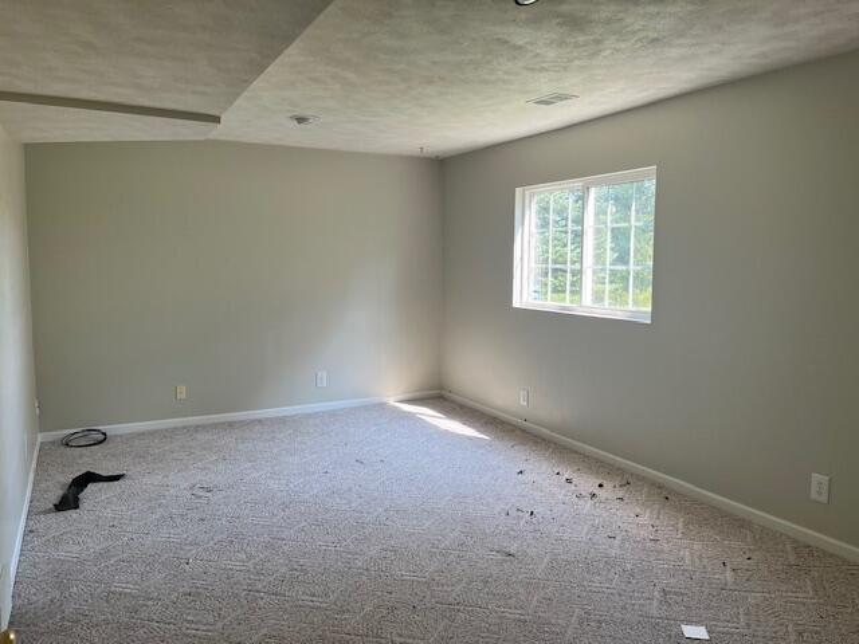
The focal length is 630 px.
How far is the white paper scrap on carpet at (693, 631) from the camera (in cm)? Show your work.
Edges: (681, 632), (708, 633)
Physical size ≈ 9.9 cm
Apparent size = √((708 - 681)² + (633 - 632)²) = 27 px
Distance from the camera = focal length × physical size / apparent size = 630 × 9.9 / 27 = 231.0 cm
